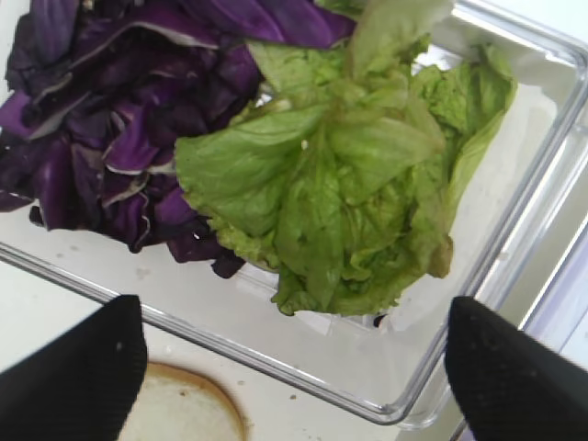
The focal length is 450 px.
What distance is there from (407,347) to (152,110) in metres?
0.150

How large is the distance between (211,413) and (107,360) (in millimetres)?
127

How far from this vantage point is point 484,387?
0.323ft

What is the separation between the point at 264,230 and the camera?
0.178 meters

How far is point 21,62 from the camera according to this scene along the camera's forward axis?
16.8 centimetres

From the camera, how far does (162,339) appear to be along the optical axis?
0.708 ft

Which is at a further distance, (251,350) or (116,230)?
(251,350)

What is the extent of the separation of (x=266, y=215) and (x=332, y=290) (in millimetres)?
38

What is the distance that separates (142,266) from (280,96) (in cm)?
10.5

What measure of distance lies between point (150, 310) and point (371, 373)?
0.108 m

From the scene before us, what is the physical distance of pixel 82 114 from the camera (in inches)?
6.95

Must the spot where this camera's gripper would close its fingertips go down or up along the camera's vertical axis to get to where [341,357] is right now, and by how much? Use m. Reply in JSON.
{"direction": "down", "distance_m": 0.038}

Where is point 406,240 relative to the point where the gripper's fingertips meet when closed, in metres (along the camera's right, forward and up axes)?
(0.040, 0.041, 0.021)

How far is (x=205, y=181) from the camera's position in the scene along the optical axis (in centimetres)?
16.4

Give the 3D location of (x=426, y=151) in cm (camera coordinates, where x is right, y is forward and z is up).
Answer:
(4.3, 15.0, 1.9)

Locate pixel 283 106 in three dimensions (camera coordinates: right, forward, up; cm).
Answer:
(-0.5, 15.7, 3.5)

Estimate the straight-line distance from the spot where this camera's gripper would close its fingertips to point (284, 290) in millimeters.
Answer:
62

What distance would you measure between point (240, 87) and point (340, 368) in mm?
135

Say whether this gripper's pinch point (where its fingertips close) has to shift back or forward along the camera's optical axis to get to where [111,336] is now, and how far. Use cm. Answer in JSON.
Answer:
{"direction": "back", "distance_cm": 2.0}

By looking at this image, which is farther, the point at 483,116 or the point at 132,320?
the point at 483,116

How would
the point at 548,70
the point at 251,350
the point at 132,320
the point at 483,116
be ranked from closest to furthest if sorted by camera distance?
the point at 132,320, the point at 548,70, the point at 483,116, the point at 251,350

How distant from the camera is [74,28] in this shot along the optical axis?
16.6 cm

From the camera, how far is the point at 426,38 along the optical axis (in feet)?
0.505

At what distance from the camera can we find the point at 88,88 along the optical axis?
0.169 m

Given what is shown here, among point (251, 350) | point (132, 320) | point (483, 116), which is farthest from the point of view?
point (251, 350)

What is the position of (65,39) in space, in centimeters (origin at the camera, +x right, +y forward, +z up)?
(-8.4, 16.5, 6.1)

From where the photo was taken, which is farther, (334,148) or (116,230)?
(116,230)
